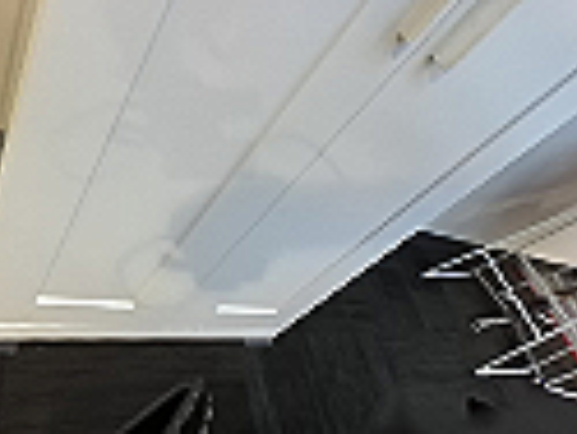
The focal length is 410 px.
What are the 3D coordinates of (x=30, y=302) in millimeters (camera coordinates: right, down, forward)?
(-495, 164, 751)

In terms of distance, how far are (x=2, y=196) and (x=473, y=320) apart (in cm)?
202.7

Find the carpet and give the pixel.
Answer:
(108, 380)

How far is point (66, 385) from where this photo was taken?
84.4 cm

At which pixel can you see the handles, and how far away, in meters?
[463,43], 0.514 meters

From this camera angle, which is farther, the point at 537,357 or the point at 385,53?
the point at 537,357

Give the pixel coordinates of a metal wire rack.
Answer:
(556, 325)

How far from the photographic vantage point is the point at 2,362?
784 mm

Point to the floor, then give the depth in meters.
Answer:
[237,385], 1.100 meters

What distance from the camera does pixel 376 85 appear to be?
57.3 centimetres

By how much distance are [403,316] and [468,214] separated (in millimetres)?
655

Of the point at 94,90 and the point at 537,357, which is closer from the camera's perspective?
the point at 94,90

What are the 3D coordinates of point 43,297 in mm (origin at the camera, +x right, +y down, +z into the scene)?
(-469, 155, 755)

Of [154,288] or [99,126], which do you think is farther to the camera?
[154,288]

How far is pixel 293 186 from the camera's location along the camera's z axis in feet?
2.305

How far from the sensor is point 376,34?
0.510 m

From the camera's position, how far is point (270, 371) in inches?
46.79

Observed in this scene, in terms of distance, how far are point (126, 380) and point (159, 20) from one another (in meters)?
0.813

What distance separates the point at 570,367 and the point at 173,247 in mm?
2292

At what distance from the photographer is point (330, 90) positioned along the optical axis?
0.561 m

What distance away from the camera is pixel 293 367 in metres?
1.248
